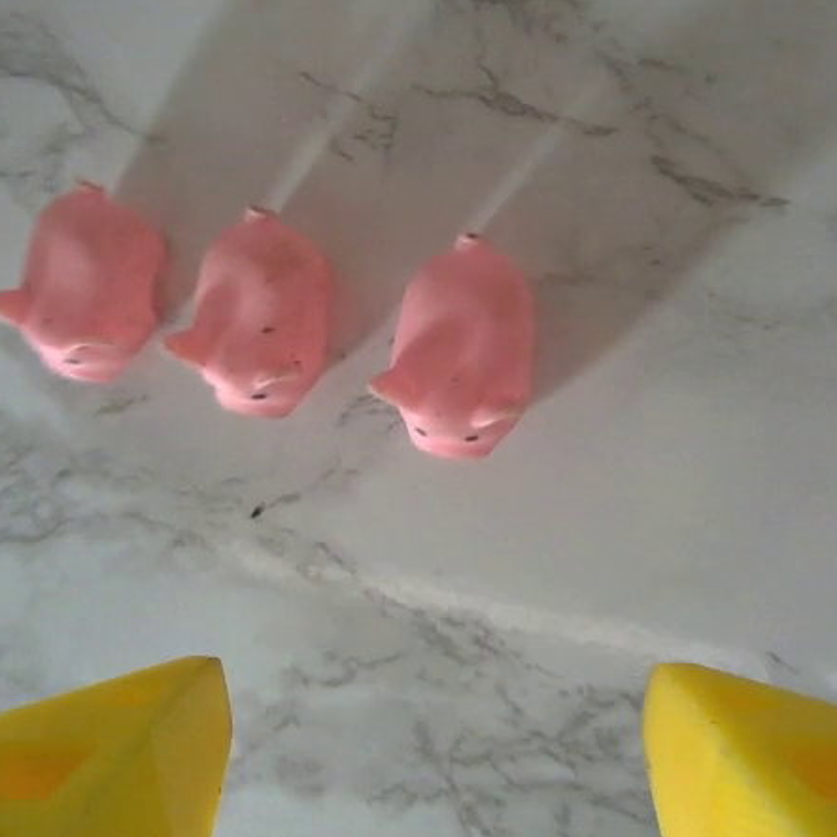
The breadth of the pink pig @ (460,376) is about 3.0 cm.
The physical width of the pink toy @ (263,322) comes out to 3.4 cm.
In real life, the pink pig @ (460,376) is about 4.5 cm long.
